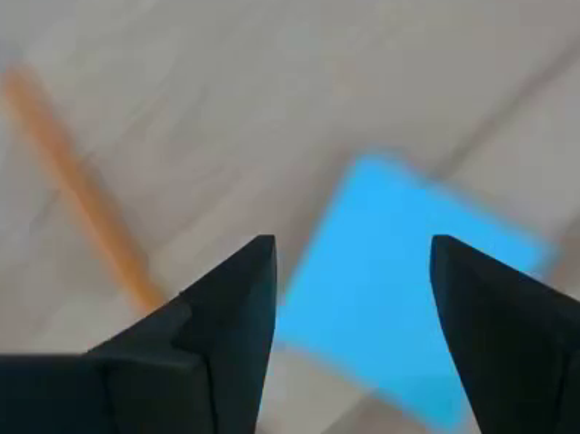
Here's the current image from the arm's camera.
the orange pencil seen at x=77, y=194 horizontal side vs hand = left
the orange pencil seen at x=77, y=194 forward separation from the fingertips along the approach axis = 7.3 centimetres
